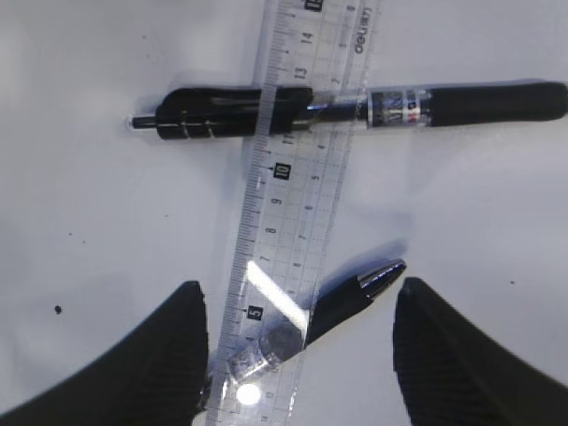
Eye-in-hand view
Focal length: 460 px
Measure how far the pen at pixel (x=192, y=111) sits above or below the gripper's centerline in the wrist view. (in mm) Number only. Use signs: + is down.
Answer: -38
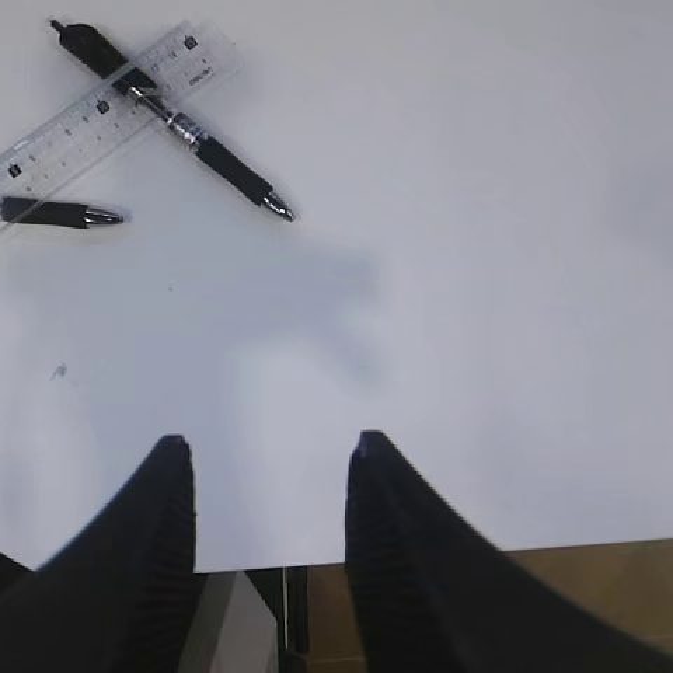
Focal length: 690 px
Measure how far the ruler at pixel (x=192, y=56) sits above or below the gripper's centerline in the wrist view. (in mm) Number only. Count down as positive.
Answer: -48
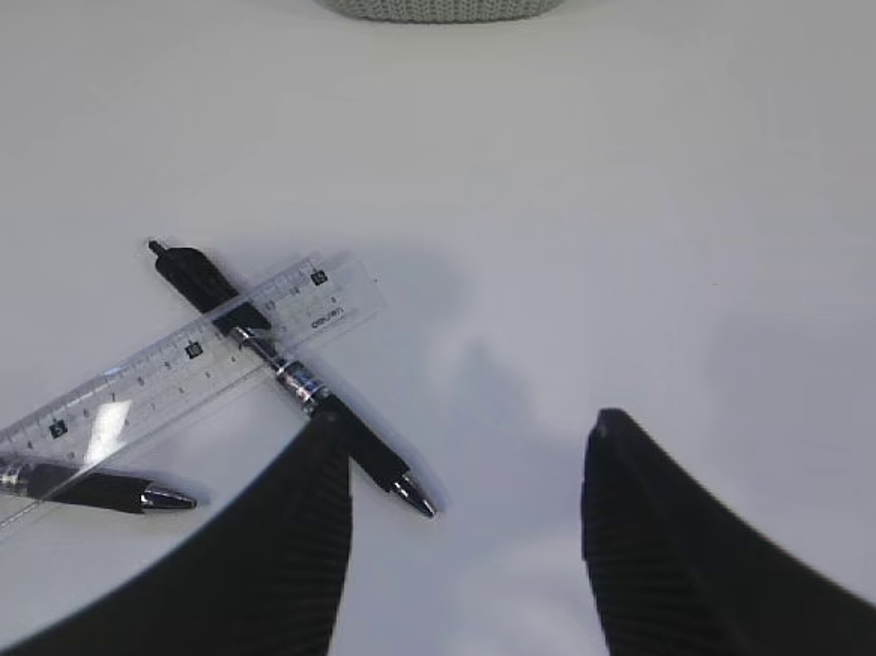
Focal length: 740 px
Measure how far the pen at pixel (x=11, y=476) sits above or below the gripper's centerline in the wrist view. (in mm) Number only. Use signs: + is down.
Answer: +87
